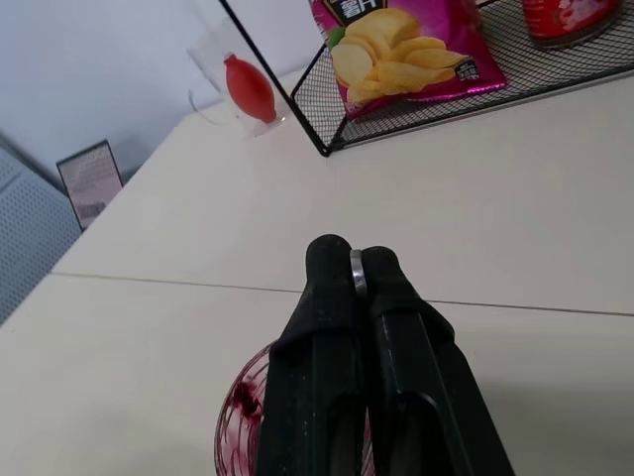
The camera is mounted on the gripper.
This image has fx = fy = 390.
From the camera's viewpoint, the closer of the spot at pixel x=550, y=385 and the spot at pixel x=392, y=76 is the spot at pixel x=550, y=385.
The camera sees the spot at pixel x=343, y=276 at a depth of 8.4 cm.
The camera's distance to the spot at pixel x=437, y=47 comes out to 28.0 cm.
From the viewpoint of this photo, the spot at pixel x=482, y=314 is 18.8 cm away.
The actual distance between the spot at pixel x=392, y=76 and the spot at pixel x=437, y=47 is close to 4.0 cm.
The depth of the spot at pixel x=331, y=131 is 41.0 cm.
